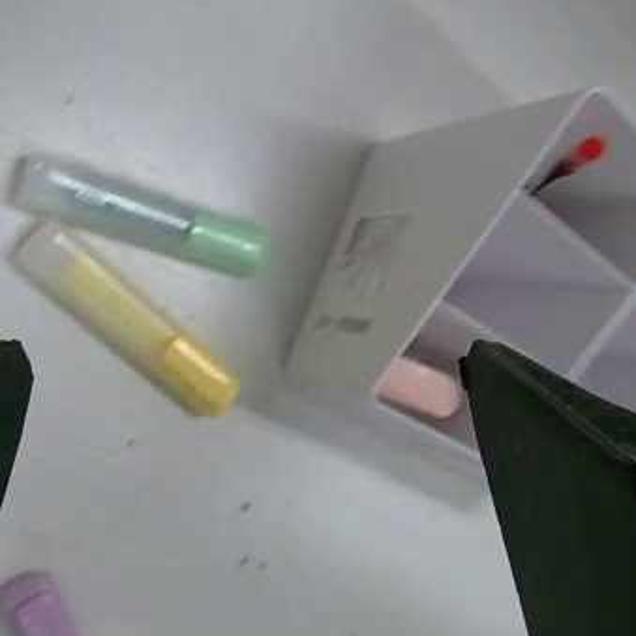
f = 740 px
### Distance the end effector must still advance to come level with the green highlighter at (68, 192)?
13 cm.

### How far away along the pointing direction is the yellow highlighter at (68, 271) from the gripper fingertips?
11 cm.

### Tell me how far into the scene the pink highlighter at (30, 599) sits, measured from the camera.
30 cm.

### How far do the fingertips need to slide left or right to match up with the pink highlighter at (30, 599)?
9 cm left.

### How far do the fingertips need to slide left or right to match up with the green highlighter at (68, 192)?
8 cm left.

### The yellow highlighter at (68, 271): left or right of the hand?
Left.

